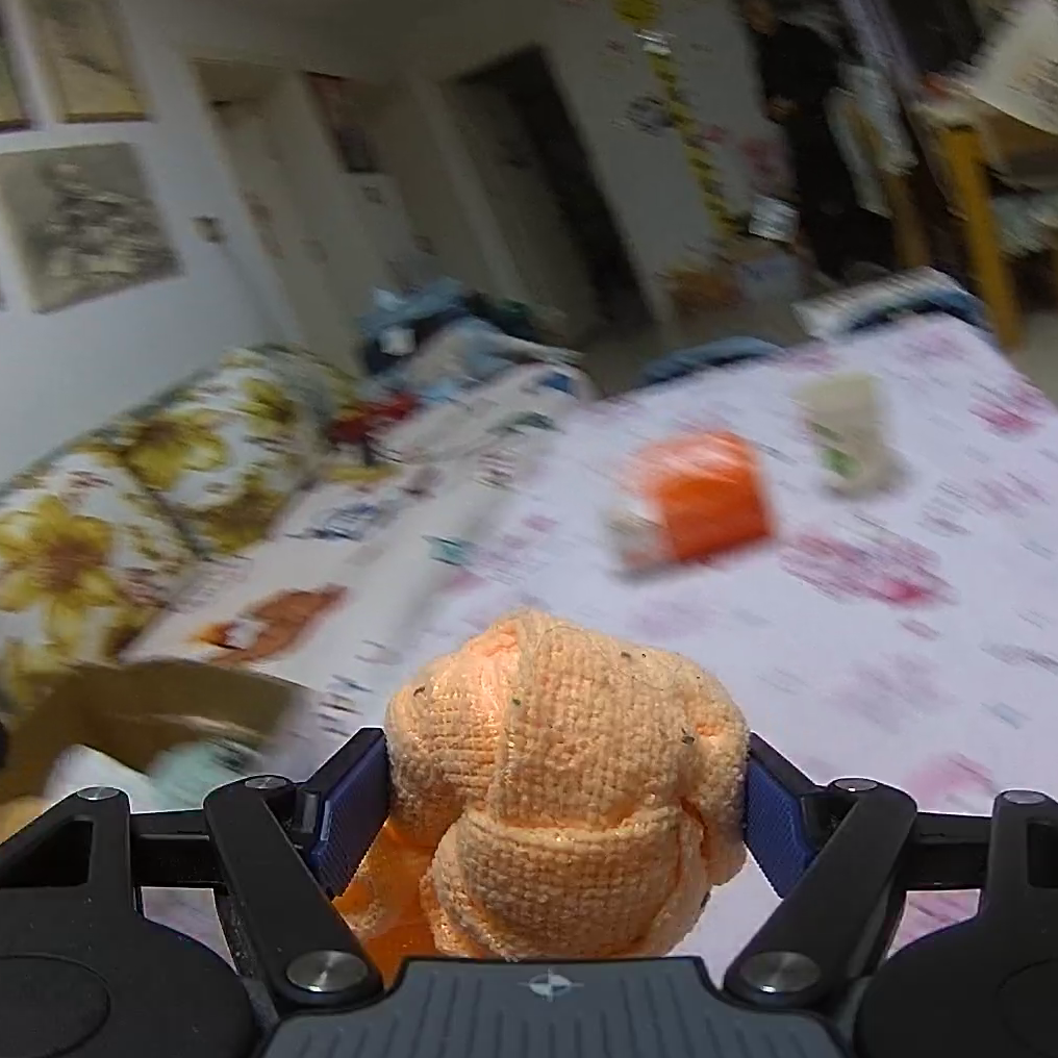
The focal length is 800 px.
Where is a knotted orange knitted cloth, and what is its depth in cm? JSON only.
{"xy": [569, 766], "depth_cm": 11.5}
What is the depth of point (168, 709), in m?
0.352
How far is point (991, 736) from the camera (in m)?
0.288
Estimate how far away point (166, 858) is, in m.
0.090
